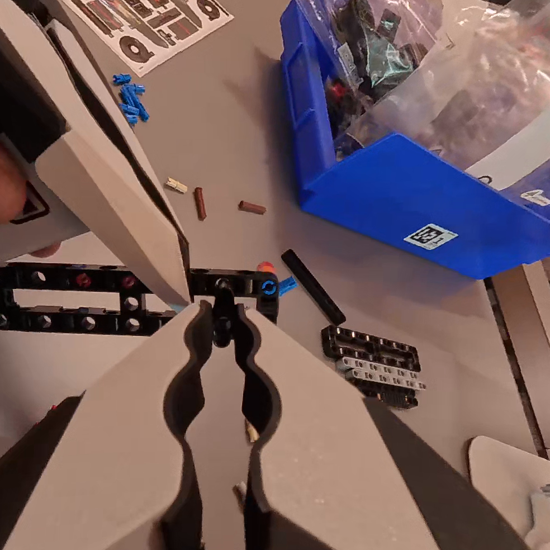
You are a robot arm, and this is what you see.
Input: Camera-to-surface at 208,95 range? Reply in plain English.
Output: The depth is 40.0cm.
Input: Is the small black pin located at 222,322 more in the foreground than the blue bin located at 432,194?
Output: yes
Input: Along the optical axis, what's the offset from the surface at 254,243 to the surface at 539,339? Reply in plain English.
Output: 22.8cm more distance.
